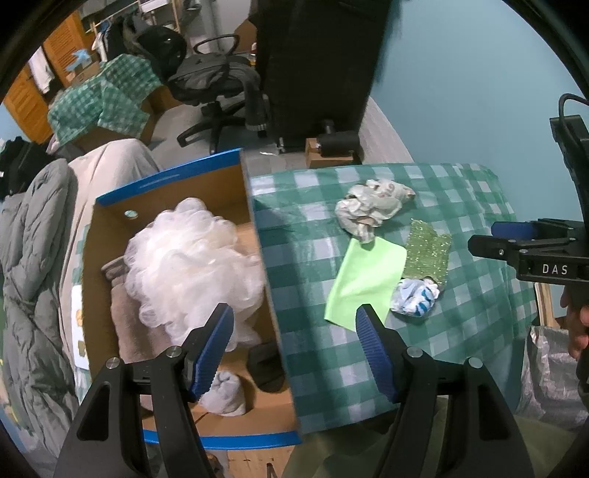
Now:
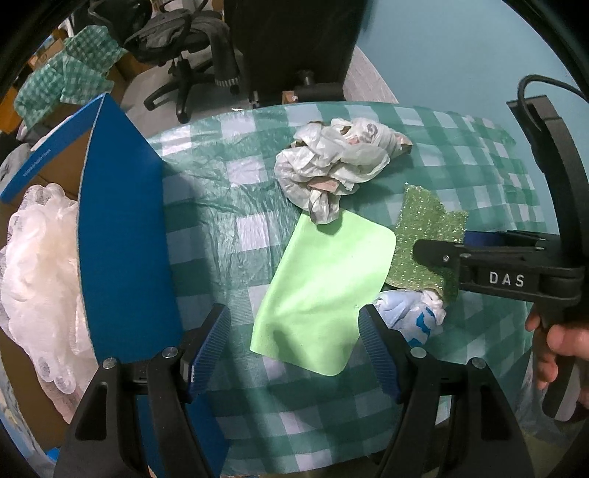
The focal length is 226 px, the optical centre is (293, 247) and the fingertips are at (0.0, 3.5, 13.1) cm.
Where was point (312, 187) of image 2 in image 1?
[358, 222]
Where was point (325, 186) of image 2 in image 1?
[366, 222]
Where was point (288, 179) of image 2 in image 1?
[345, 217]
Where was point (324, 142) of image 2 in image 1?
[366, 196]
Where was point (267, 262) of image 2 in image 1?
[333, 266]
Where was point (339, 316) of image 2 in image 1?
[376, 297]
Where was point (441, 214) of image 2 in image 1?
[434, 236]
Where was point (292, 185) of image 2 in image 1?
[347, 220]
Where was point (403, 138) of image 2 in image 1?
[409, 190]
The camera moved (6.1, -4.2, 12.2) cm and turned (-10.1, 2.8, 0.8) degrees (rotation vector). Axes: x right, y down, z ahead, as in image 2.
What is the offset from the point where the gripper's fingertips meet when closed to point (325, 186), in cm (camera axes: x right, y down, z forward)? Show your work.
In image 1: (366, 222)
Lens distortion: too large to triangulate
Depth ≈ 17.3 cm
Right of the camera ≈ 2.6 cm
Down from the camera ≈ -4.8 cm
Offset = (right, down, depth) - fingertips = (2.6, -4.8, 17.3) - (0.0, 3.5, 13.1) = (2.6, -8.3, 4.2) cm
Between the fingers? no
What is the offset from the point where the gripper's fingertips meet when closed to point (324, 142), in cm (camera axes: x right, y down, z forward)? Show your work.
In image 1: (366, 196)
Lens distortion: too large to triangulate
Depth ≈ 15.8 cm
Right of the camera ≈ 2.4 cm
Down from the camera ≈ -8.0 cm
Offset = (right, down, depth) - fingertips = (2.4, -8.0, 15.8) - (0.0, 3.5, 13.1) = (2.4, -11.5, 2.7) cm
Between the fingers? no
